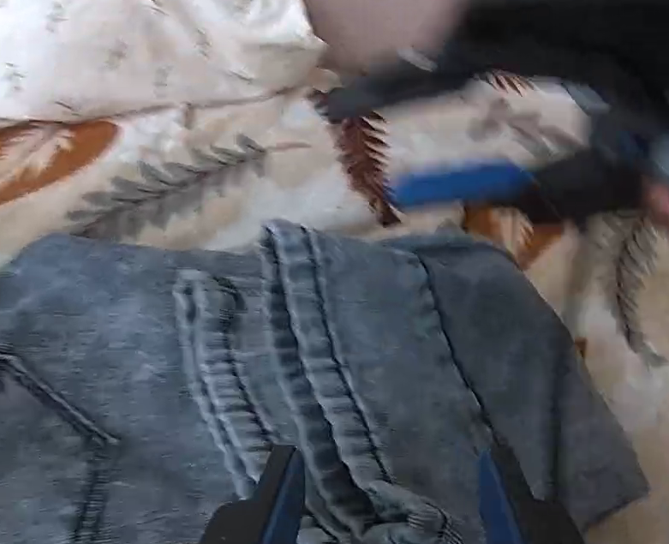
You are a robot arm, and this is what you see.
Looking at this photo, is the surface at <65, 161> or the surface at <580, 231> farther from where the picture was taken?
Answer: the surface at <580, 231>
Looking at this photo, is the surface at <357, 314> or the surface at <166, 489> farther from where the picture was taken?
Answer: the surface at <357, 314>
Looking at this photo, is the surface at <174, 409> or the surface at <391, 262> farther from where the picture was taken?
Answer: the surface at <391, 262>
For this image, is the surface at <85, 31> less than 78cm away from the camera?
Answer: yes
